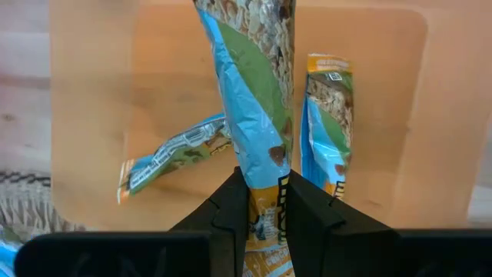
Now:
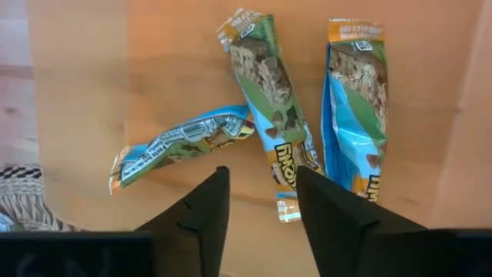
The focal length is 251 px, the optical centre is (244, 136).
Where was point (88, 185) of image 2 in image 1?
[84, 189]
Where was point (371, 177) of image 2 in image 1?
[338, 183]
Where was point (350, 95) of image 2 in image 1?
[323, 115]
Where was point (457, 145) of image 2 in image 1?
[406, 157]
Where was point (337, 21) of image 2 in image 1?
[315, 55]
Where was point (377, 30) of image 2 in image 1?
[346, 64]
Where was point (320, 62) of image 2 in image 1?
[301, 87]
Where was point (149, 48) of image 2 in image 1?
[152, 66]
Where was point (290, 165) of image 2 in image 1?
hidden
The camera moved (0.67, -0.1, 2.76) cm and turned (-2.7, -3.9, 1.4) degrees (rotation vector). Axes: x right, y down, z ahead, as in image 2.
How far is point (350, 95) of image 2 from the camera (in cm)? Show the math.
In image 1: (323, 115)
Lens distortion: small
With the camera's turn undone = (323, 115) rotated by (2.7, 3.9, -1.4) degrees = (342, 100)
Shift in x = 342 - 350 = -8 px, too small to triangulate
Depth: about 13.6 cm
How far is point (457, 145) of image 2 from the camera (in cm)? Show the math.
In image 1: (406, 157)
Lens distortion: small
With the camera's turn undone = (406, 157) rotated by (2.7, 3.9, -1.4) degrees = (431, 141)
Shift in x = 431 - 457 = -26 px
Pixels from centre = 431 - 244 = 187 px
Depth = (focal length * move right - pixels from centre * move ahead) / shift = (251 * 0.67 - 187 * 2.76) / (-26) = (168.17 - 516.12) / (-26) = -347.95 / (-26) = 13.4 cm
